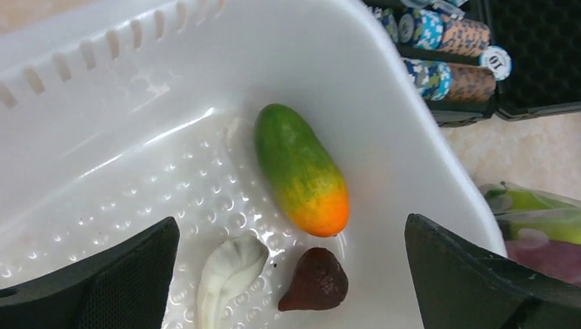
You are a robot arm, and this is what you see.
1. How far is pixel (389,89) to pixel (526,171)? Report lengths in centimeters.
About 37.1 cm
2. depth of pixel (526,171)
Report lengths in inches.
About 19.9 in
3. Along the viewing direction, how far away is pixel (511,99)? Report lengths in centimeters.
About 42.6 cm
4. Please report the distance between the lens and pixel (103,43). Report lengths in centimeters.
About 19.1 cm
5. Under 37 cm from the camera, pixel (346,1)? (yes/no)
Yes
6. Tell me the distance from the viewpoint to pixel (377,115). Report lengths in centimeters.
About 26.3 cm
